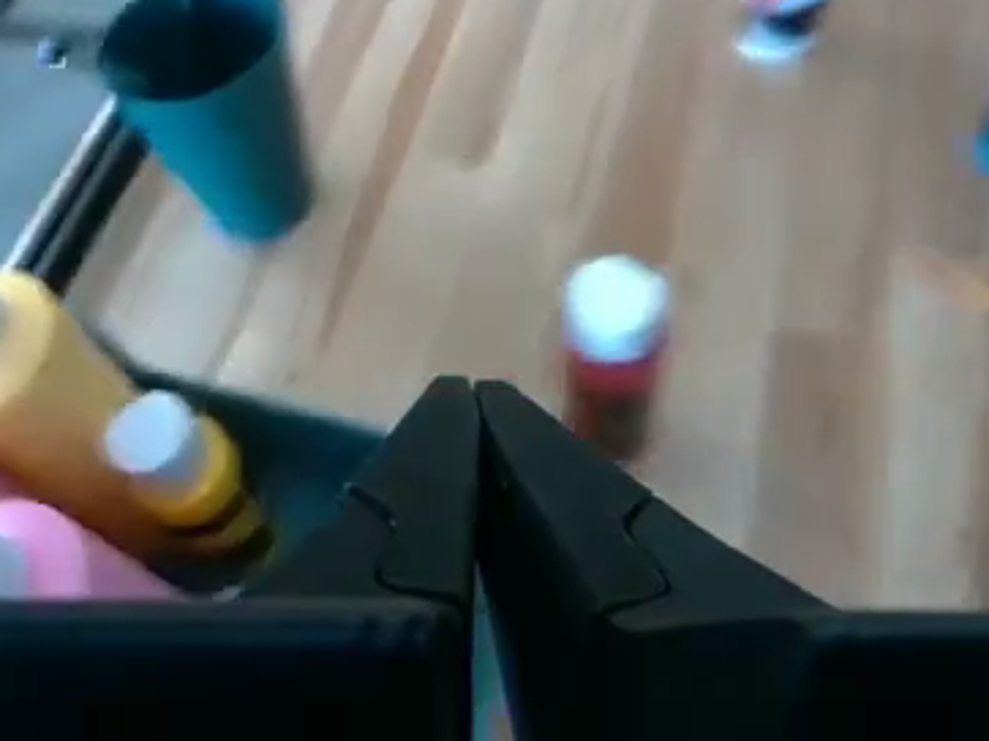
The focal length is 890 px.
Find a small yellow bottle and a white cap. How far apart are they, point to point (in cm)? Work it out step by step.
Small yellow bottle: pixel (173, 453), depth ≈ 26.0 cm
White cap: pixel (614, 292), depth ≈ 26.5 cm
Difference in the image plane ≈ 14.0 cm
Depth difference = 26.5 - 26.0 = 0.5 cm
Total distance = sqrt(difference in the image plane^2 + depth difference^2) = sqrt(14.0^2 + 0.5^2) = 14.0 cm
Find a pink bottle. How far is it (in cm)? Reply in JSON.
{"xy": [1, 551], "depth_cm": 19.4}
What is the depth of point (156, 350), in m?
0.406
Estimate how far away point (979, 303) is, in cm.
34.8
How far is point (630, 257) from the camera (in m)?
0.388
